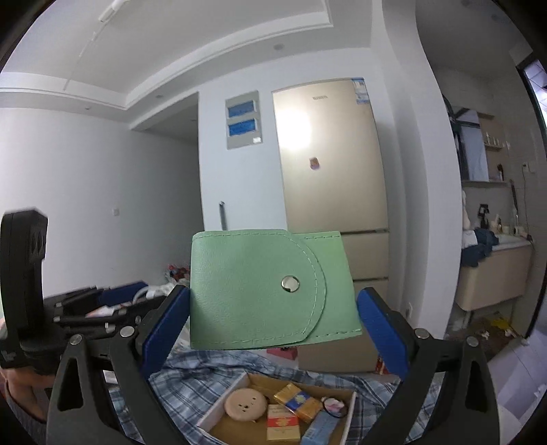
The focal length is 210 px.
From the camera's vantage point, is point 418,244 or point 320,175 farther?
point 418,244

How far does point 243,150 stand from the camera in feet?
5.56

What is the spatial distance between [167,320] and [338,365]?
142.6 cm

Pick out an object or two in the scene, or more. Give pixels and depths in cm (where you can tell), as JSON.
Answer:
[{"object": "counter", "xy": [492, 274]}, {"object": "green snap-button pouch", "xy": [270, 291], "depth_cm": 11.2}, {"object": "box", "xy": [218, 405], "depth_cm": 28.9}]

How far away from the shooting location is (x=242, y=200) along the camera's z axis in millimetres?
1757

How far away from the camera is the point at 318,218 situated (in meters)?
1.04

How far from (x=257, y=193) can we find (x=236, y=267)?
1617 mm

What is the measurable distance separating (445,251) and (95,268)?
319.7 cm

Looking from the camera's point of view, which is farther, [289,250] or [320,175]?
[320,175]

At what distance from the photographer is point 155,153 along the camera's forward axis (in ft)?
8.85

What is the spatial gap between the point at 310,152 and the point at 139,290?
1.00 m

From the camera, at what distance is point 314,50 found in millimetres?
1342

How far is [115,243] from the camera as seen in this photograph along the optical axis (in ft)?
6.86

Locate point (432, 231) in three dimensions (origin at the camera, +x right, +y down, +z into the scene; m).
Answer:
(0.875, 0.017, 0.908)

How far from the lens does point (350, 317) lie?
0.345 feet

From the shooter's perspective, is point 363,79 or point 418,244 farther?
point 418,244

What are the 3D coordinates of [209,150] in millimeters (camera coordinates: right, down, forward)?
(-590, -734, 1807)

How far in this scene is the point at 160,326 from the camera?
0.240 ft
